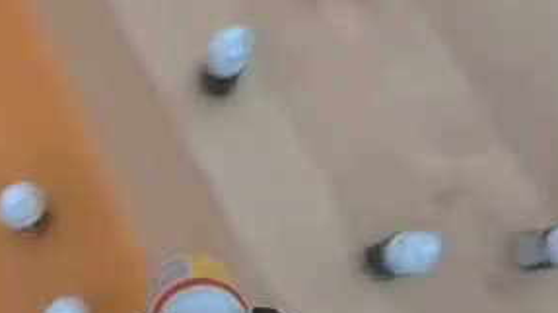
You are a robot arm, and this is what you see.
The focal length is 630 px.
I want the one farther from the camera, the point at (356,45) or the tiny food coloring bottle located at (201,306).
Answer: The point at (356,45) lies farther out.
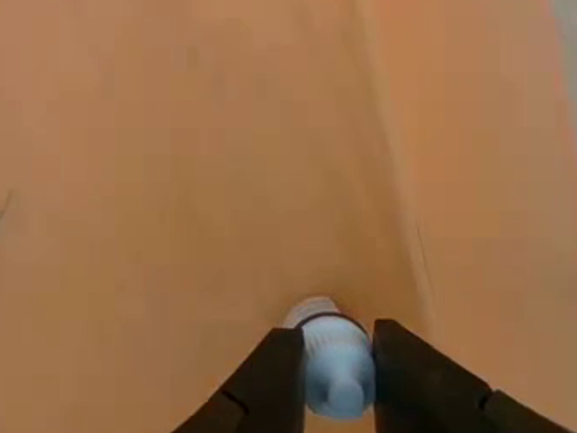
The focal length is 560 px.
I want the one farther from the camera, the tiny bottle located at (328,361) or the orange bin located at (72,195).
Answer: The orange bin lies farther out.
